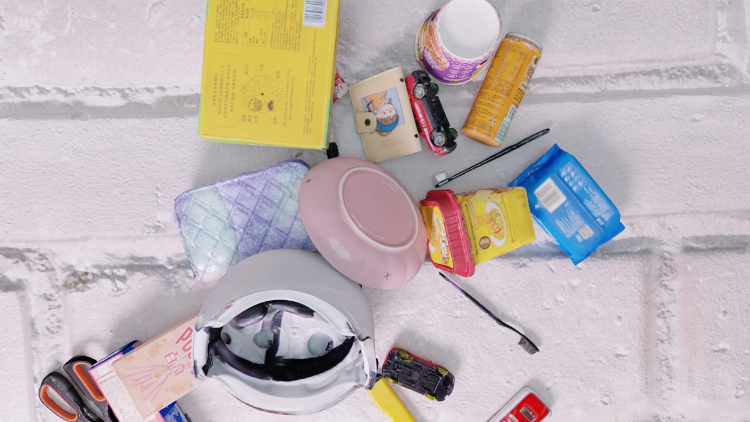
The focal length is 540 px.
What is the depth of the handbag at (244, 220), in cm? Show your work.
Opposite edges: (173, 208), (309, 167)
Actual size parallel to the image plane ≈ 19.1 cm
Size in the image = √((309 − 173)² + (208 − 167)²) = 142 px
Depth = focal length × actual size / size in the image = 540 × 19.1 / 142 = 72.6 cm
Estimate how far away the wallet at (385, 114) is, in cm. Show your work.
Opposite edges: (372, 75), (394, 158)
Actual size parallel to the image plane ≈ 11.6 cm
Size in the image = √((394 − 372)² + (158 − 75)²) = 86 px
Depth = focal length × actual size / size in the image = 540 × 11.6 / 86 = 72.8 cm
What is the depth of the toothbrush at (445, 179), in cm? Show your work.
Opposite edges: (434, 184), (547, 128)
Actual size parallel to the image plane ≈ 17.9 cm
Size in the image = √((547 − 434)² + (184 − 128)²) = 126 px
Depth = focal length × actual size / size in the image = 540 × 17.9 / 126 = 76.7 cm
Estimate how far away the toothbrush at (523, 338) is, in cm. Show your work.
Opposite edges: (440, 271), (534, 354)
Actual size parallel to the image plane ≈ 18.0 cm
Size in the image = √((534 − 440)² + (354 − 271)²) = 125 px
Depth = focal length × actual size / size in the image = 540 × 18.0 / 125 = 77.8 cm
